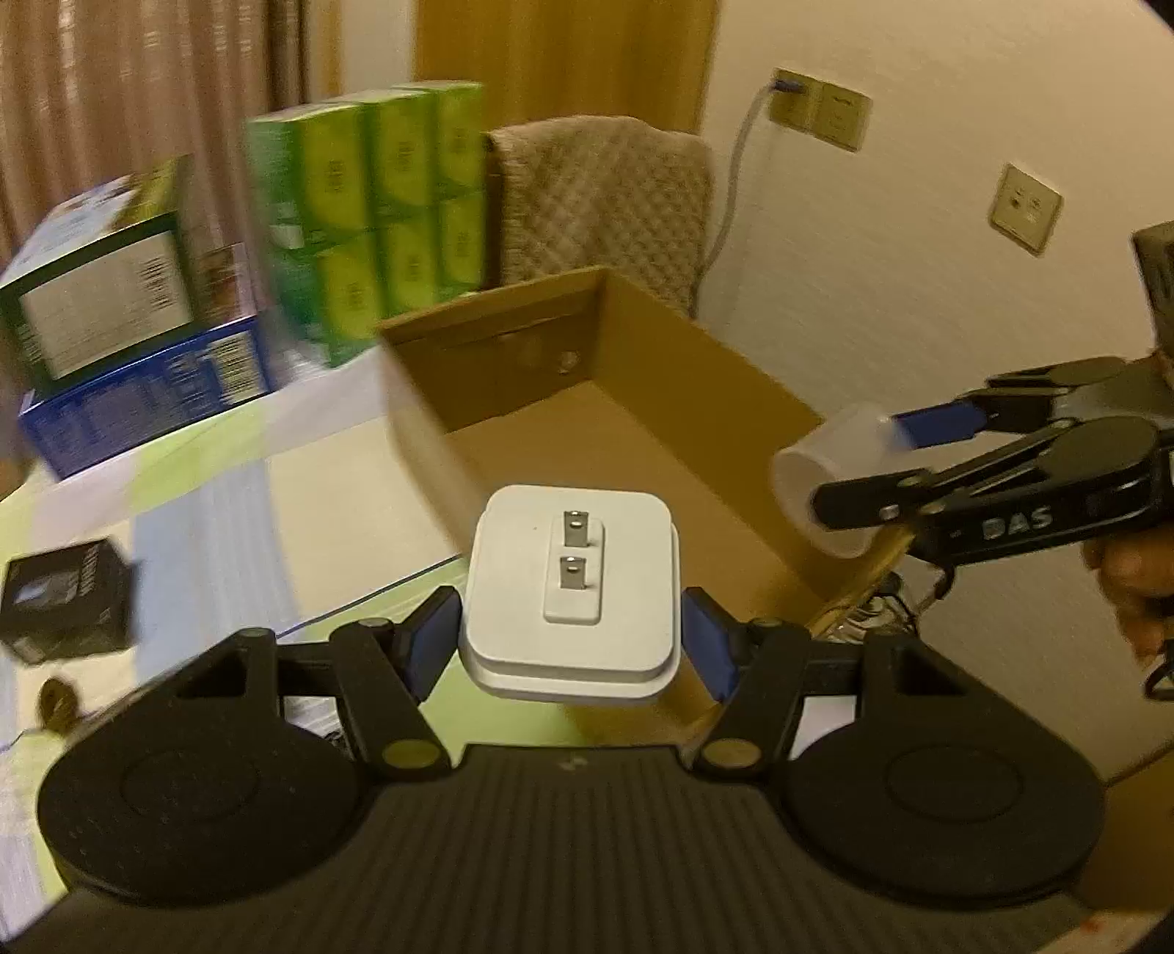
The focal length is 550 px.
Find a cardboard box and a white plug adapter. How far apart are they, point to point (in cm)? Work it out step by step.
Cardboard box: at (572, 379), depth ≈ 52.9 cm
White plug adapter: at (572, 591), depth ≈ 14.1 cm
Gap across the image ≈ 11.7 cm
Depth gap = 52.9 − 14.1 = 38.8 cm
Straight-line distance = √(gap across the image² + depth gap²) = √(11.7² + 38.8²) = 40.5 cm
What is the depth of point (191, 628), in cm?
31.7
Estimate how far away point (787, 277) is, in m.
0.803
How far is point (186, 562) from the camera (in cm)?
35.2
